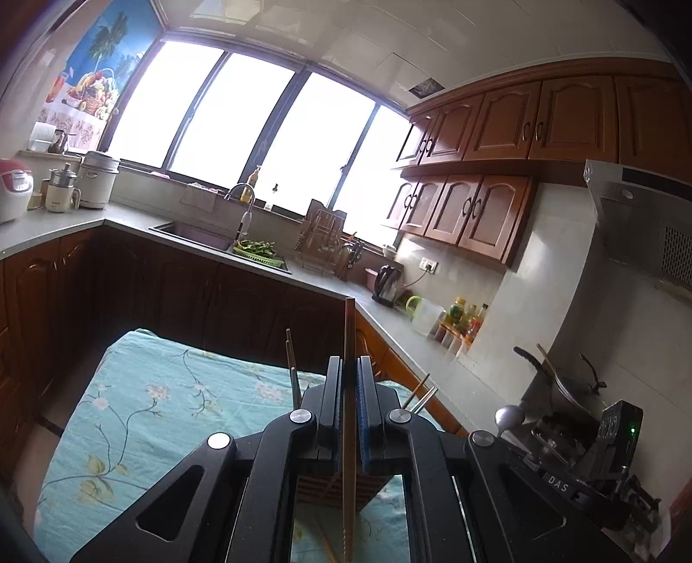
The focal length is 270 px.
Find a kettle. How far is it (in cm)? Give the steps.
Pixel: (388, 282)
Edges: (375, 280), (400, 290)
Size in pixels = sqrt((400 - 375)**2 + (290 - 280)**2) = 27 px
Real size ~ 16.3 cm
Distance from the camera = focal length * real size / size in pixels = 270 * 16.3 / 27 = 163.0 cm
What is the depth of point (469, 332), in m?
1.234
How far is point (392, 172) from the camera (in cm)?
189.0
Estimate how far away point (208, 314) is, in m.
1.188
